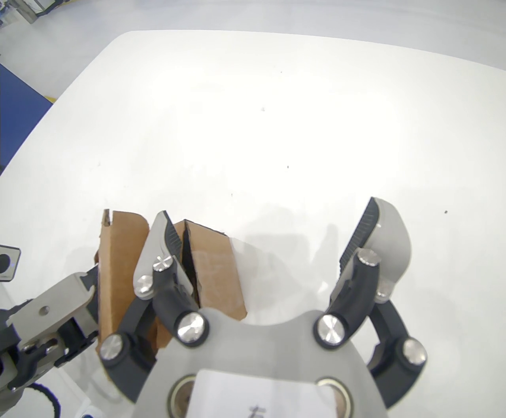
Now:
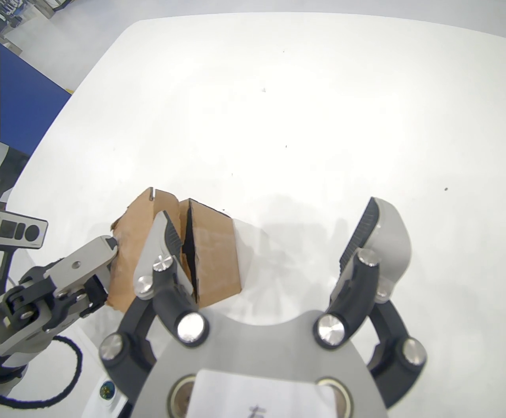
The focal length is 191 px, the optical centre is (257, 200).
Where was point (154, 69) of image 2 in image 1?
[145, 81]
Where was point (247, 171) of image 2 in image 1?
[245, 189]
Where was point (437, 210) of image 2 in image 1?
[432, 228]
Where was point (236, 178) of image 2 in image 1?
[235, 196]
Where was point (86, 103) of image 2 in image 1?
[70, 113]
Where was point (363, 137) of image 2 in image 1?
[359, 156]
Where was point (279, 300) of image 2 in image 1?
hidden
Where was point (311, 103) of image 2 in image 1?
[307, 122]
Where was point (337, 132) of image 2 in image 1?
[334, 150]
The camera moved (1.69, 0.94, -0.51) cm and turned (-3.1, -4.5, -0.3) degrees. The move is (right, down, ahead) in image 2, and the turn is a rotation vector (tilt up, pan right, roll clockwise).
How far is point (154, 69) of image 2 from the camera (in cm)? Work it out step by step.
Match in image 1: (145, 81)
Lens distortion: too large to triangulate
Depth by eye ≈ 37.2 cm
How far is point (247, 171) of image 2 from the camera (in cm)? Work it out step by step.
Match in image 1: (245, 189)
Lens distortion: small
Corrected for the turn = (245, 189) rotated by (3.1, 4.5, 0.3) degrees = (260, 179)
Shift in x = 260 - 247 = 13 px
Pixels from centre = 260 - 257 = 3 px
Depth = (focal length * move right - pixels from centre * move ahead) / shift = (191 * 1.69 - 3 * (-0.51)) / 13 = (322.79 - (-1.53)) / 13 = 324.32 / 13 = 24.9 cm
